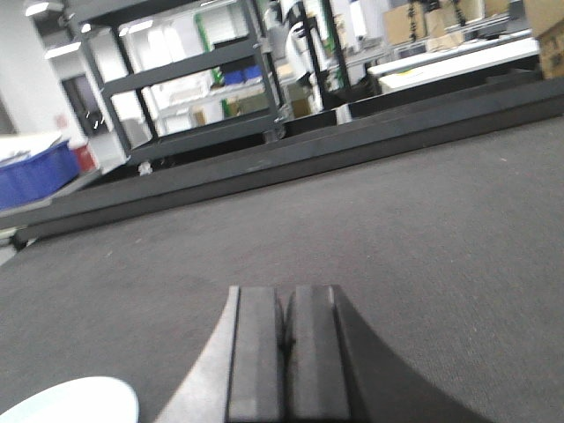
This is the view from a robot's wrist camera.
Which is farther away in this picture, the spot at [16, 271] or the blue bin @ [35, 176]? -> The blue bin @ [35, 176]
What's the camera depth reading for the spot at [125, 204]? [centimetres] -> About 109.7 cm
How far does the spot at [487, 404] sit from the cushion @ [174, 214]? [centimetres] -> Not found
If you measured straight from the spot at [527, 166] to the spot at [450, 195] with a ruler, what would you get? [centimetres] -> About 13.7 cm
